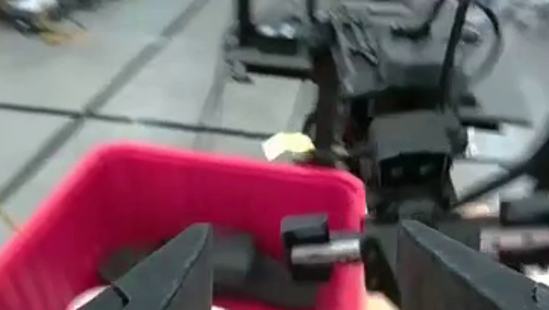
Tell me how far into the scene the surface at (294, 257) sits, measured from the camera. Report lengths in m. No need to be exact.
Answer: 0.3 meters
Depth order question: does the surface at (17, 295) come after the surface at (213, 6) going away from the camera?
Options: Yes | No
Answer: No
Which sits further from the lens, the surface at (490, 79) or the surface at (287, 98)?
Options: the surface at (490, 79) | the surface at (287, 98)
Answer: the surface at (287, 98)
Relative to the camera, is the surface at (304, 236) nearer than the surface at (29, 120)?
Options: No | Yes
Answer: Yes
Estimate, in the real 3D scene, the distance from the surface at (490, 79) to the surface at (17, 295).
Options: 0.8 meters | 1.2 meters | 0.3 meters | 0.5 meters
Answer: 1.2 meters
